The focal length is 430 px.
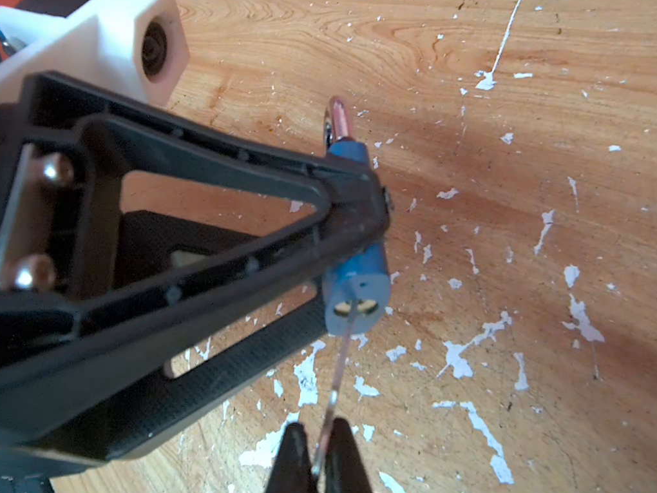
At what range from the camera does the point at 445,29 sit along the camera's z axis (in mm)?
298

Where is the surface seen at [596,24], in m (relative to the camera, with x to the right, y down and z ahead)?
(0.157, -0.122, 0.245)

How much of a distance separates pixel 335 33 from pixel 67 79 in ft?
0.997

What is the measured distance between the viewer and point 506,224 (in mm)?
224

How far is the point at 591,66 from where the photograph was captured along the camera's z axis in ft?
0.774

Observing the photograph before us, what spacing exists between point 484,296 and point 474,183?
61 mm

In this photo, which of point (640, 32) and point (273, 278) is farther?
point (640, 32)

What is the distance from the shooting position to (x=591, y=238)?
0.204m

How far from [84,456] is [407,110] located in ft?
0.814

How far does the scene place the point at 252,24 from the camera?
0.422m

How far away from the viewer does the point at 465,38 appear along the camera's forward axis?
0.285 m

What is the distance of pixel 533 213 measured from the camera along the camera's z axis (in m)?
0.220

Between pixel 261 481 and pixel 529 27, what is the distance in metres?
0.291

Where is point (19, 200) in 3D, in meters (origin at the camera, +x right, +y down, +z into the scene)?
(-0.054, -0.008, 0.074)

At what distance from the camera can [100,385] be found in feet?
0.248

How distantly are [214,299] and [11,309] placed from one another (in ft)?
0.100

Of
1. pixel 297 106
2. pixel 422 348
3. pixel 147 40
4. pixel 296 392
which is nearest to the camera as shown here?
pixel 147 40

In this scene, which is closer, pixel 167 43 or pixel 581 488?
pixel 167 43

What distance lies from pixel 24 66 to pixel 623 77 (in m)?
0.269

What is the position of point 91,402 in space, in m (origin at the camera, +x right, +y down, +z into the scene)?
(-0.042, 0.025, 0.078)

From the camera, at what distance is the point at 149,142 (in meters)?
0.091

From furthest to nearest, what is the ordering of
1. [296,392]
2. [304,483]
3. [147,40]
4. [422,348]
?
[296,392] > [422,348] > [147,40] > [304,483]

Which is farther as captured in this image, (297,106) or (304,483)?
(297,106)
